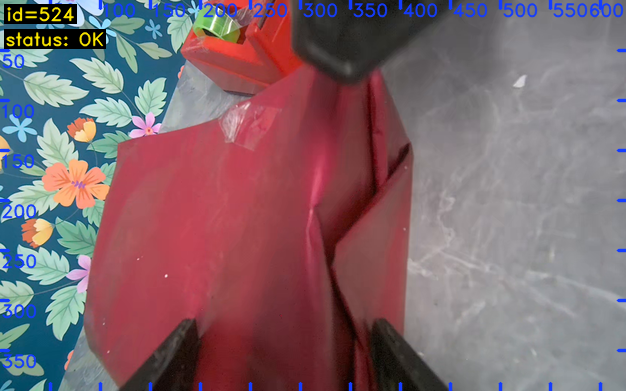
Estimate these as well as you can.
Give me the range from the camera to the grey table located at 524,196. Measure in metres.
Around 0.115 m
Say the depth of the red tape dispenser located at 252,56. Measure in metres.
Around 0.189 m
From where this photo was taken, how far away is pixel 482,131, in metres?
Around 0.131 m
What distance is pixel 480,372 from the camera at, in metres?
Around 0.106 m
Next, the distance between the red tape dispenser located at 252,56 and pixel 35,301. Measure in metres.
Around 0.470 m
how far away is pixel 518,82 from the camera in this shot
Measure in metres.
Around 0.129 m
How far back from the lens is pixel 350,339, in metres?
Around 0.074 m
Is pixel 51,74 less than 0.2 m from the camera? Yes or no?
No
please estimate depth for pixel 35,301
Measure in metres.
Around 0.337 m
